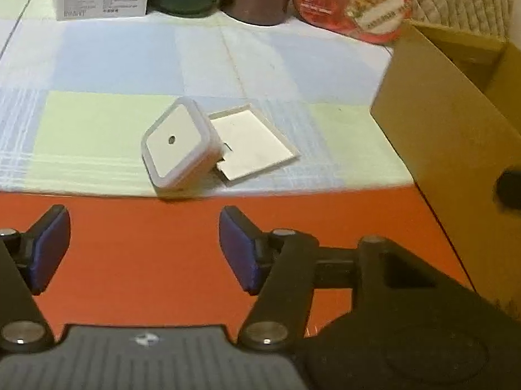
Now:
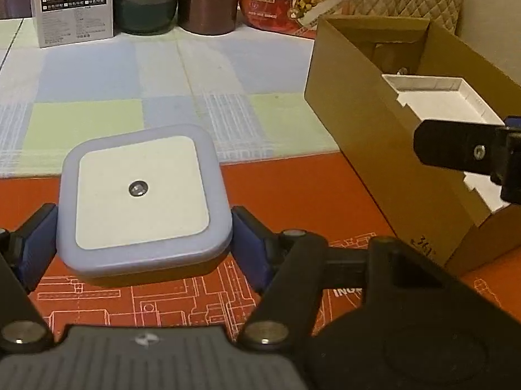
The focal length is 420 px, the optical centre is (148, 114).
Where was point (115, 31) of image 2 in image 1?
[148, 9]
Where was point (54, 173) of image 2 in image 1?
[68, 191]
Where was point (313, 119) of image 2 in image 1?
[382, 140]
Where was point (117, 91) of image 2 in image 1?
[153, 83]
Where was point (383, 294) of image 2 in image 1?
on the gripper
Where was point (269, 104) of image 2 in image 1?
[333, 117]
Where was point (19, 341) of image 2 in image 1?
on the gripper
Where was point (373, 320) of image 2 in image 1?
on the gripper
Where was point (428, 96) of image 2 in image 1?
out of view
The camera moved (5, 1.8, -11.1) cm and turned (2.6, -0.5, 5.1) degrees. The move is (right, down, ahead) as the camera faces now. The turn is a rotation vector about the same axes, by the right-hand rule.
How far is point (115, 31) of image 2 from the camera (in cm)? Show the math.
Match in image 1: (148, 9)
Lens distortion: small
Without the rotation = (148, 9) rotated by (-2.6, 0.5, -5.1) degrees = (143, 29)
Shift in x = 143 − 115 = 28 px
Pixels from centre = 143 − 148 = -5 px
Depth = (focal length × move right − pixels from centre × move ahead) / shift = (420 × 5 − (-5) × (-11.1)) / 28 = (2100 − 55.5) / 28 = 2044.5 / 28 = 73.0 cm
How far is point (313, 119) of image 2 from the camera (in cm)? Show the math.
Match in image 1: (382, 140)
Lens distortion: too large to triangulate
Depth by eye ≈ 52.7 cm
